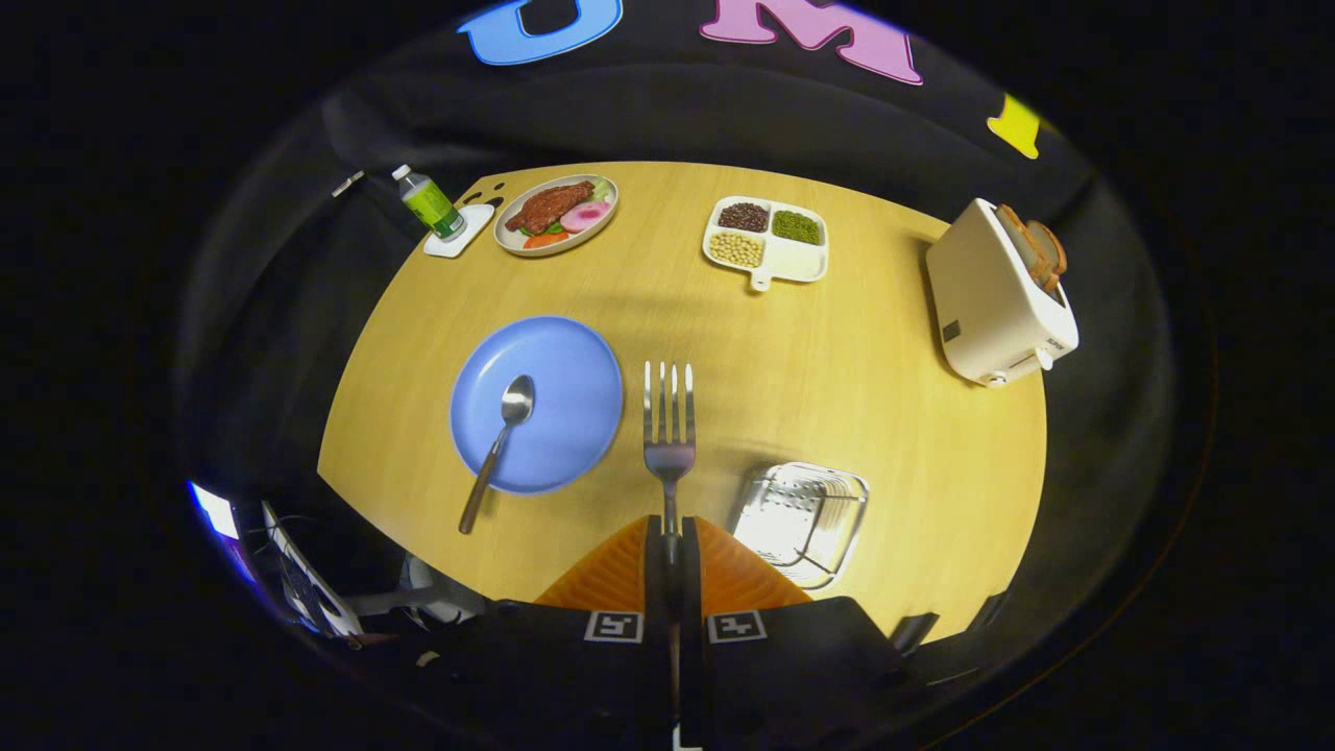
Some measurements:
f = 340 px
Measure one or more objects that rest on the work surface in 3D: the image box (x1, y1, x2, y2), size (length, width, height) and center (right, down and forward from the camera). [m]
1. blue plate: [451, 316, 623, 494]; [0.217, 0.203, 0.021]; [-0.149, 0.031, 0.345] m
2. white divided plate: [702, 196, 829, 292]; [0.168, 0.159, 0.017]; [0.127, -0.189, 0.401] m
3. plate of food: [702, 196, 829, 292]; [0.188, 0.162, 0.020]; [0.131, -0.209, 0.408] m

